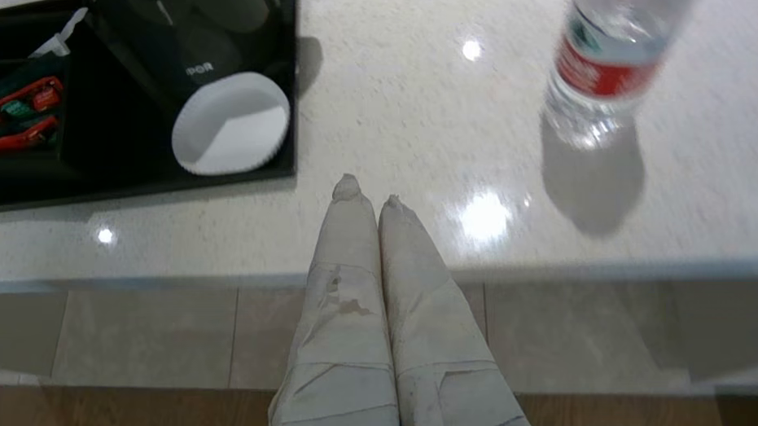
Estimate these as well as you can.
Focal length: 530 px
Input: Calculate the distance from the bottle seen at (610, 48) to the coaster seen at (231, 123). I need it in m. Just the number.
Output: 0.290
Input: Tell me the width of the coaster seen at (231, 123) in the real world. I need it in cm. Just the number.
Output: 10.6
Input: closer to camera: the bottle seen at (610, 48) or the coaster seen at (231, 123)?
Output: bottle
